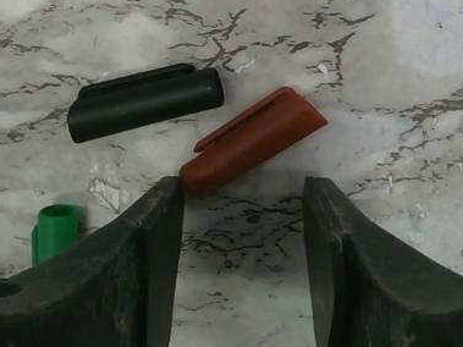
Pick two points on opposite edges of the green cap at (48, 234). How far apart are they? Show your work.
Physical span ≈ 1.3 cm
Opposite edges: (32, 234), (77, 234)
Span in the image = 77 − 32 = 45 px
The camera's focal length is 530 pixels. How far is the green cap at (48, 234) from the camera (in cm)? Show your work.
Distance from the camera = focal length × physical span / span in the image = 530 × 1.3 / 45 = 15.3 cm
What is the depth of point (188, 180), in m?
0.147
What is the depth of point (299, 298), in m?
0.161
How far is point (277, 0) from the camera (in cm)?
14.1
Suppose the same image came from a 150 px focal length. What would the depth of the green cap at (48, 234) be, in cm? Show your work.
Distance from the camera = focal length × physical span / span in the image = 150 × 1.3 / 45 = 4.3 cm
